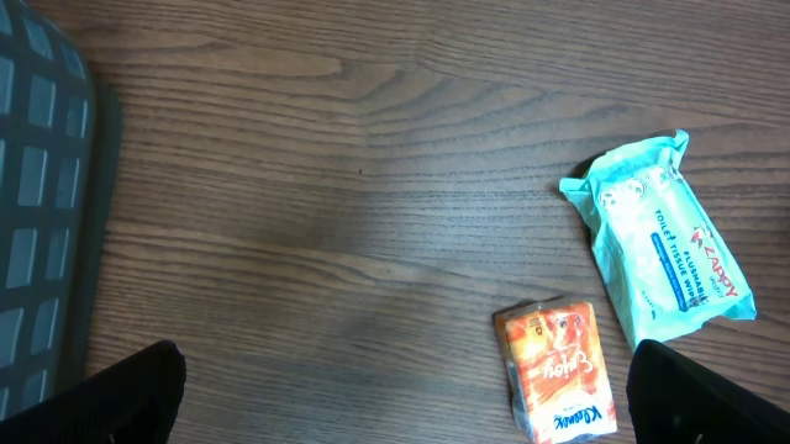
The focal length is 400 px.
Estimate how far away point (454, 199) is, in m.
0.254
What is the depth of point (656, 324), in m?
0.227
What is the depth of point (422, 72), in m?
0.255
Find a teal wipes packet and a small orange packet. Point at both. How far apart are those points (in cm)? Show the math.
Teal wipes packet: pixel (670, 271), depth ~ 22.5 cm
Small orange packet: pixel (547, 331), depth ~ 22.4 cm
Difference across the image ~ 7.8 cm
Depth difference = 22.5 - 22.4 = 0.1 cm
Straight-line distance = sqrt(difference across the image**2 + depth difference**2) = sqrt(7.8**2 + 0.1**2) = 7.8 cm
